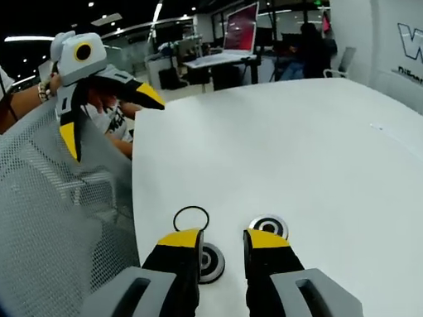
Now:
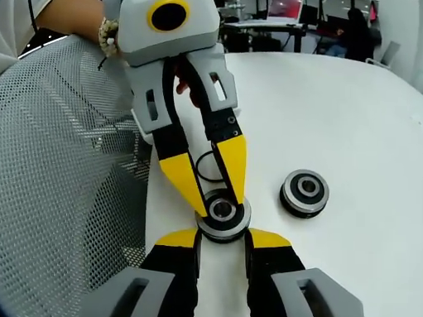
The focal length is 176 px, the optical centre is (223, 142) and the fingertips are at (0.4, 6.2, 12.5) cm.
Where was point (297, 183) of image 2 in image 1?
[259, 227]
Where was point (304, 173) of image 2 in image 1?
[264, 218]
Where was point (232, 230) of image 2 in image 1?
[211, 274]
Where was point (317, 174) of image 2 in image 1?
[276, 217]
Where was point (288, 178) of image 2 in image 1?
[251, 223]
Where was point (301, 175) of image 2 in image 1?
[262, 220]
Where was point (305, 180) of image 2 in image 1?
[265, 224]
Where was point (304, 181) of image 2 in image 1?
[264, 225]
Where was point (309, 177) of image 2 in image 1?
[269, 221]
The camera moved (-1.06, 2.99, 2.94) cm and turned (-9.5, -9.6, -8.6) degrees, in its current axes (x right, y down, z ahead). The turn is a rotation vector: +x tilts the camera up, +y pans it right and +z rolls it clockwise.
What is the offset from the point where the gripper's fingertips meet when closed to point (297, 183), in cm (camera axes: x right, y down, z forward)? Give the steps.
Match in image 1: (259, 227)
Lens distortion: too large to triangulate
Depth ≈ 13.1 cm
Right of the camera ≈ 6.0 cm
Down from the camera ≈ 3.3 cm
From the fingertips = (right, down, depth) − fingertips = (6.0, 3.3, 13.1) − (0.4, 6.2, 12.5) = (5.6, -2.9, 0.6) cm
Between the fingers? no
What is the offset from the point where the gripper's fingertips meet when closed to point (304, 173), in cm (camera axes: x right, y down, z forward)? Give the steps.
Match in image 1: (264, 218)
Lens distortion: too large to triangulate
Depth ≈ 13.9 cm
Right of the camera ≈ 7.0 cm
Down from the camera ≈ 2.7 cm
From the fingertips = (right, down, depth) − fingertips = (7.0, 2.7, 13.9) − (0.4, 6.2, 12.5) = (6.6, -3.5, 1.4) cm
Between the fingers? no
